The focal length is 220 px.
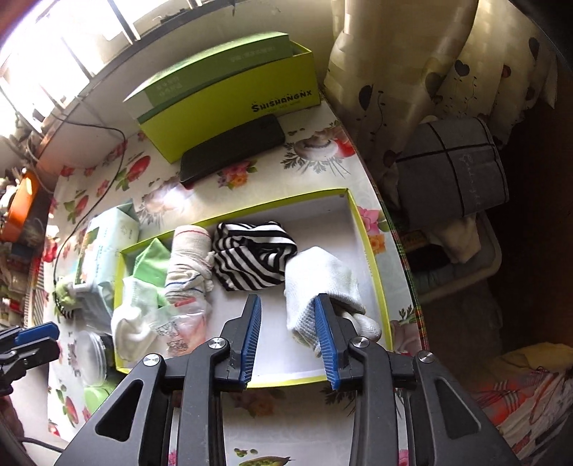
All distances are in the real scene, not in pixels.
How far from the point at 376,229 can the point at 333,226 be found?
0.139ft

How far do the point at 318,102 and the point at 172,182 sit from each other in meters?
0.265

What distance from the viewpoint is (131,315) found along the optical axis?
165 millimetres

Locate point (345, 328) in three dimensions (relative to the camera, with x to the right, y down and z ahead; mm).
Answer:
(27, 38, 92)

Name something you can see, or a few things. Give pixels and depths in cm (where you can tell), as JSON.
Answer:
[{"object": "white sock", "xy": [322, 283], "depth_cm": 13.9}, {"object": "shallow tray", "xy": [361, 215]}]

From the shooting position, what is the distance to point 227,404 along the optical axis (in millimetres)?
167

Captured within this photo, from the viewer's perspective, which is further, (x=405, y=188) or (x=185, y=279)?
(x=405, y=188)

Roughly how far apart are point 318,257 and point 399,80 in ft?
0.999

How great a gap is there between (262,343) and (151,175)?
33.8cm

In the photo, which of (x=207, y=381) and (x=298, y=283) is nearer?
(x=207, y=381)

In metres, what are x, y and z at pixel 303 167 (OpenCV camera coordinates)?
(0.021, -0.092, 0.254)

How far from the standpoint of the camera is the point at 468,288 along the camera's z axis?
48.7cm

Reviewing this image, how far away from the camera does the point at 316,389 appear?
0.160 metres

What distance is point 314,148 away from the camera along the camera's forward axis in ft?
0.863

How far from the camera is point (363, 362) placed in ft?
0.233

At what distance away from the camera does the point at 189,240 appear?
0.192m

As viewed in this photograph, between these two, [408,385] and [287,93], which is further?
[287,93]

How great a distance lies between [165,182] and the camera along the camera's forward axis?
307 millimetres
